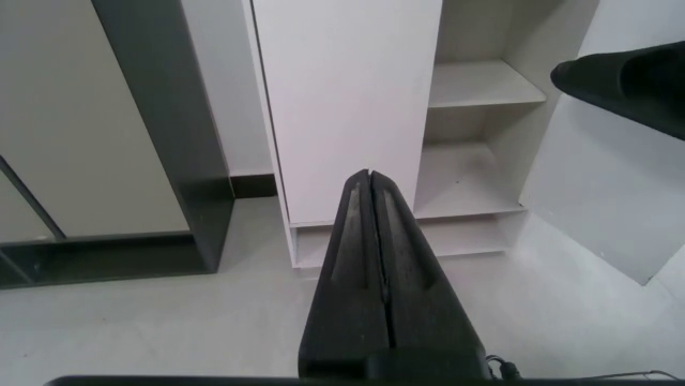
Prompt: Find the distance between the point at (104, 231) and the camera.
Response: 59.1 cm

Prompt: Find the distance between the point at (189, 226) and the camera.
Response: 60.3 cm

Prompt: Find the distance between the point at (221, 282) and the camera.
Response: 68.0 cm

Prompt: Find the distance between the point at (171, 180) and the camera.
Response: 53.9 cm

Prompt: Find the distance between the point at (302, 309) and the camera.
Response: 63.6 cm

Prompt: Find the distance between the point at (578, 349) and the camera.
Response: 56.9 cm

